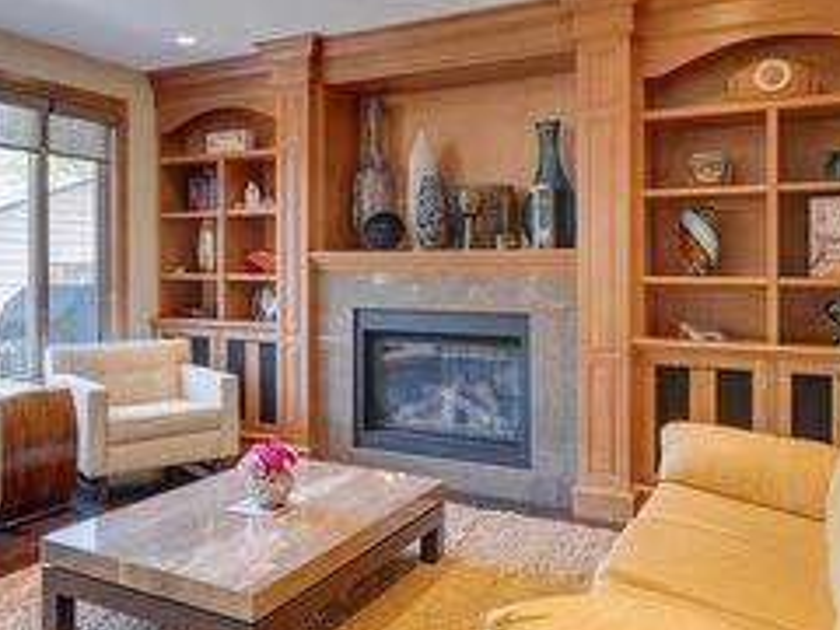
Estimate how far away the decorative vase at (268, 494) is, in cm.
292.0
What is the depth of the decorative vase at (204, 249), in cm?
568.8
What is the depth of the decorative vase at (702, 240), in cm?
400.0
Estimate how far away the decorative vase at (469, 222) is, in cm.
473.4
